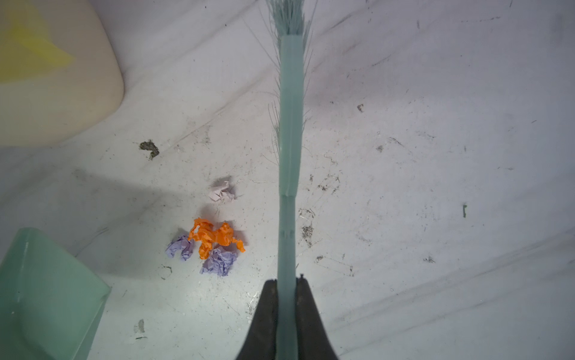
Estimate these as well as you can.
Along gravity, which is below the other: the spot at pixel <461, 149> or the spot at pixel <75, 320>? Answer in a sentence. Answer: The one that's lower is the spot at pixel <461, 149>.
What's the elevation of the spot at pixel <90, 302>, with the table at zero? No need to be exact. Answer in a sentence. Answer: Measured up from the table, the spot at pixel <90, 302> is at 10 cm.
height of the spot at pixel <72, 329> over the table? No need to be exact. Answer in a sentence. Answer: Relative to the table, the height of the spot at pixel <72, 329> is 11 cm.
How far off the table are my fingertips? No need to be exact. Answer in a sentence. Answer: The fingertips are 18 cm off the table.
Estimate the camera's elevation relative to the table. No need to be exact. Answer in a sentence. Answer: The lens's height over the table is 27 cm.
